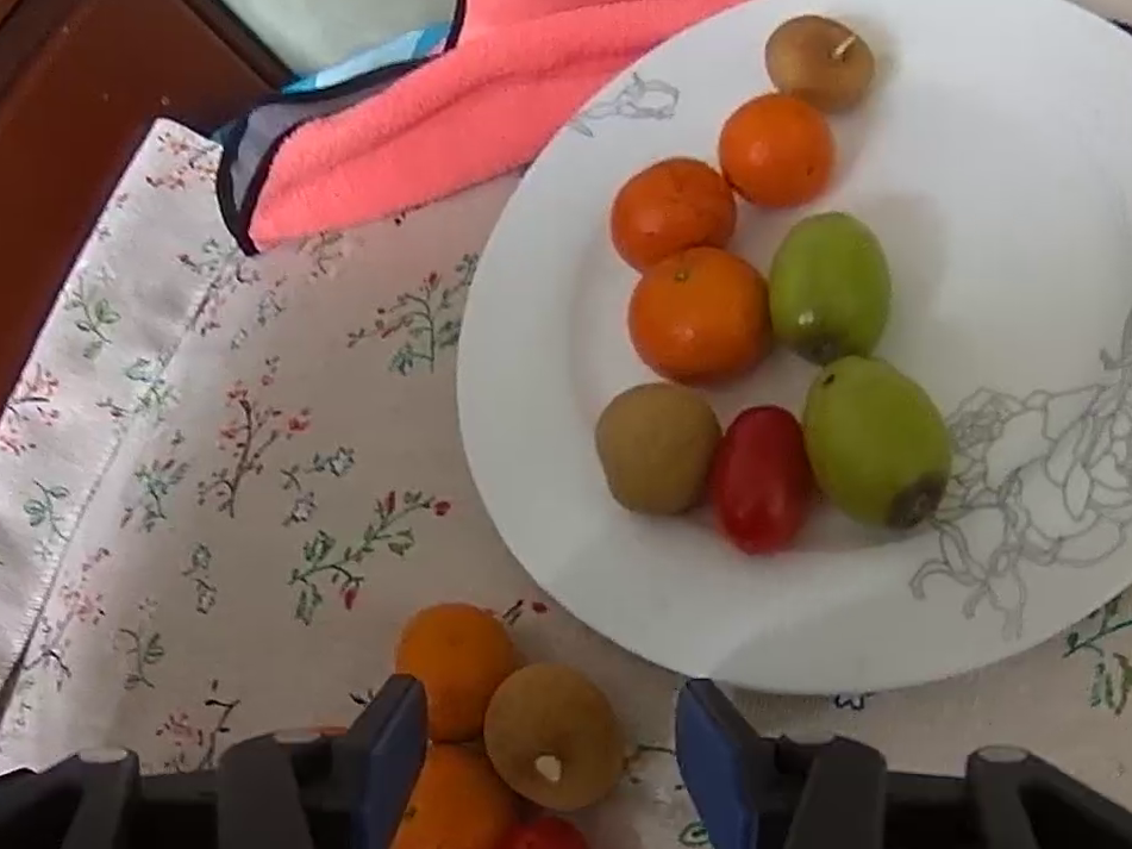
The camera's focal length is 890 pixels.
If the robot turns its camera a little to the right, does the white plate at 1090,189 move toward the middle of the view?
Yes.
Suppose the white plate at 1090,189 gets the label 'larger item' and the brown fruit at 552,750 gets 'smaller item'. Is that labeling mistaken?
No.
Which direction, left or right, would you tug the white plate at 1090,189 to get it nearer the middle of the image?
Left.
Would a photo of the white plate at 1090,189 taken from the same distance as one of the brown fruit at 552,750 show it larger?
Yes.
